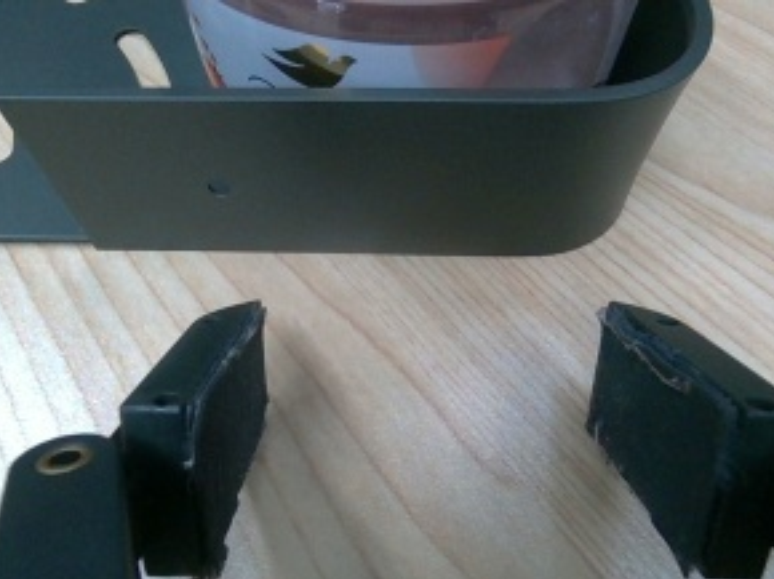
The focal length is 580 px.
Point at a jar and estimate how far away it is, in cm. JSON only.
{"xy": [273, 44], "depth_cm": 9.3}
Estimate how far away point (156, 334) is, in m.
0.117
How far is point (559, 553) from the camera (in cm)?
9.6
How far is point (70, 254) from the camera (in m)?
0.127
